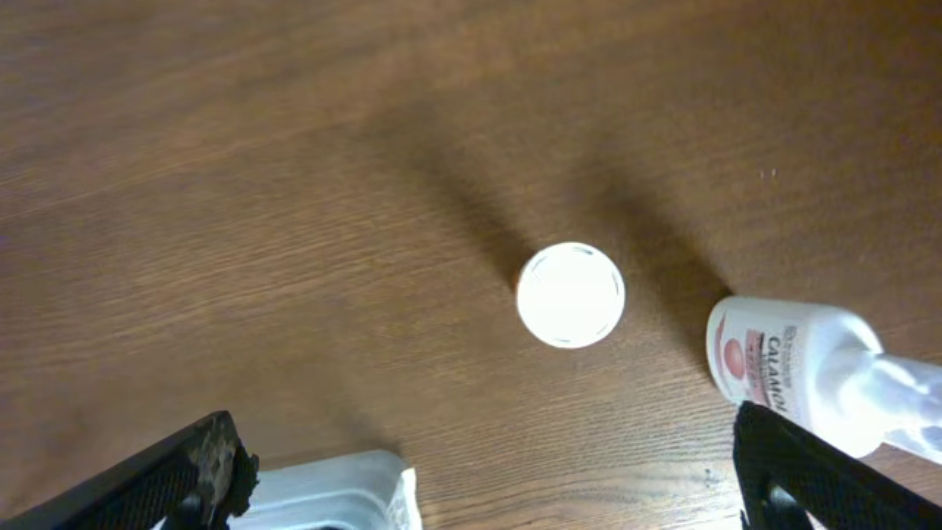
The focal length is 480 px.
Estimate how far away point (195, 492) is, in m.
0.07
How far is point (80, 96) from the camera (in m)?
0.31
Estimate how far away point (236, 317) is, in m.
0.30
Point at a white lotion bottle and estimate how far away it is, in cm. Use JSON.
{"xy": [773, 361], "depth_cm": 21.2}
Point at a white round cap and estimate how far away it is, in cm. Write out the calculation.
Position in the image: (571, 295)
Edge pixels: (515, 295), (626, 295)
Size in the image = 626 - 515 = 111 px
Actual size ≈ 3.6 cm
Distance from the camera = focal length × actual size / size in the image = 480 × 3.6 / 111 = 15.6 cm
